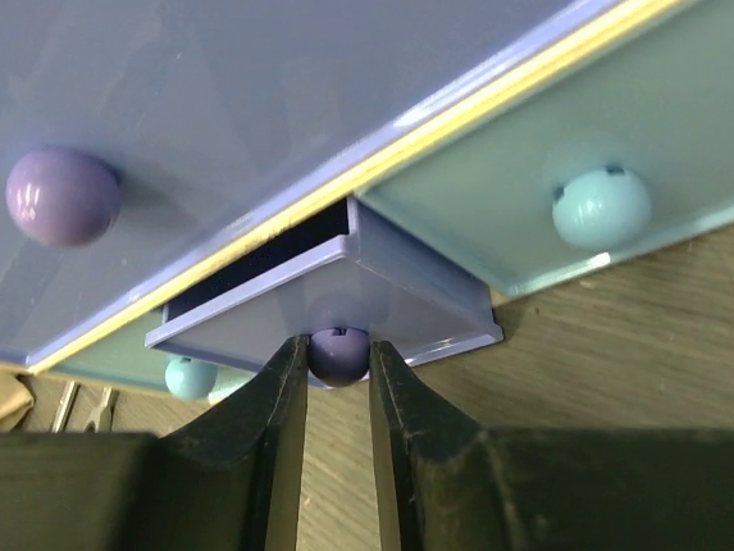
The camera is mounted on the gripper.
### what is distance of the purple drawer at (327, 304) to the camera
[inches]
5.1

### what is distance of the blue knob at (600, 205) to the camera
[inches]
4.1

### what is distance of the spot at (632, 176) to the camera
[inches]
4.2

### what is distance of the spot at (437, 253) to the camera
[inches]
5.6

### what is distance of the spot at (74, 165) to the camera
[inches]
3.5

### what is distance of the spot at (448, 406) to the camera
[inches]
3.6

